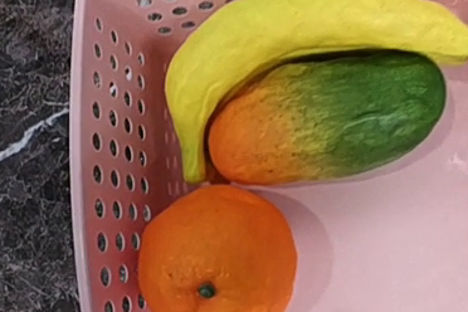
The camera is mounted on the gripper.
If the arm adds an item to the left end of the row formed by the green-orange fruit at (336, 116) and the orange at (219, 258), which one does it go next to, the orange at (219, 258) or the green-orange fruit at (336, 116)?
The orange.

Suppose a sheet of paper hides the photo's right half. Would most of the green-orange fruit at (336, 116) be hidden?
Yes.

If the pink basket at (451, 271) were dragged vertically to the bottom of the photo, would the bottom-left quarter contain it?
No.

